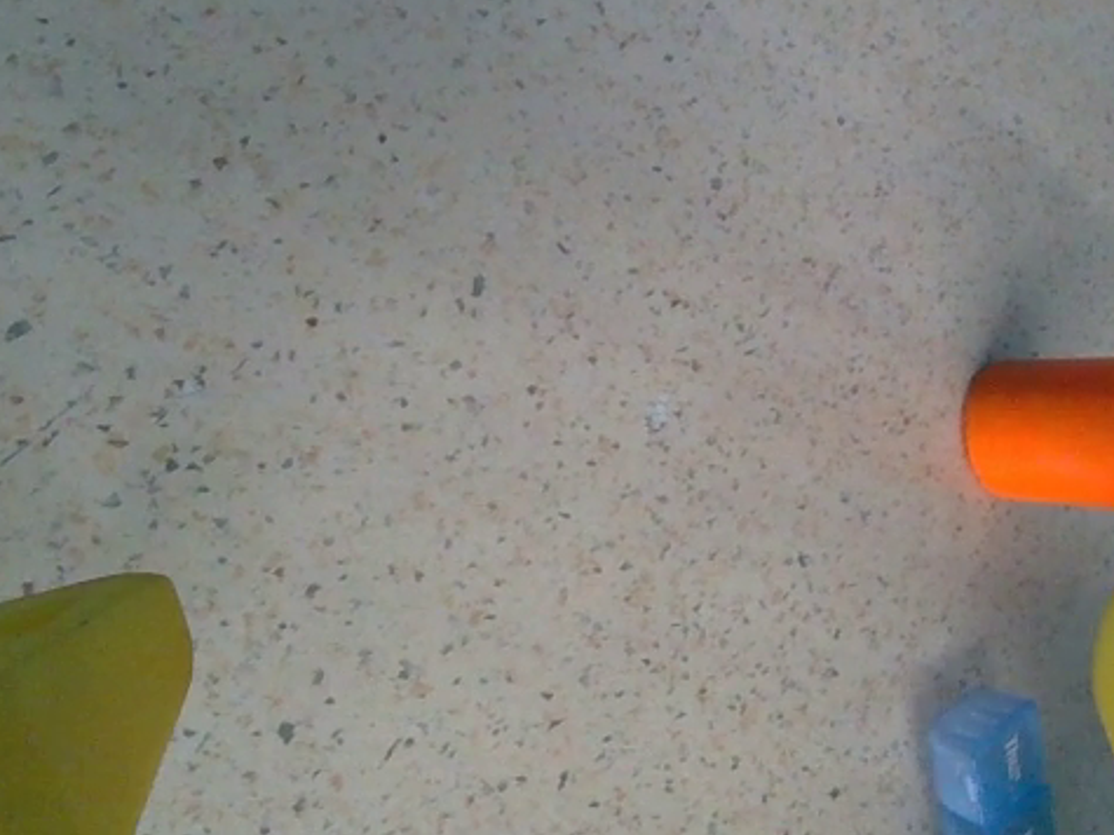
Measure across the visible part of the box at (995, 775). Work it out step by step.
Actual size ~ 3.9 cm
Opposite edges: (931, 782), (1043, 771)
Apparent size = sqrt((1043 - 931)**2 + (782 - 771)**2) = 113 px
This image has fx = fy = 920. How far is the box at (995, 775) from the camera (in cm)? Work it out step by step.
Distance from the camera = focal length * actual size / apparent size = 920 * 3.9 / 113 = 31.8 cm
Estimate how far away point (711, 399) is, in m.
0.265
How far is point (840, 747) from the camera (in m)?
0.286
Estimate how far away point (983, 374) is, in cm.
33.9
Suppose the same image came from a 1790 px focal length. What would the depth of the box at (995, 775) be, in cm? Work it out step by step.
Distance from the camera = focal length * actual size / apparent size = 1790 * 3.9 / 113 = 61.8 cm
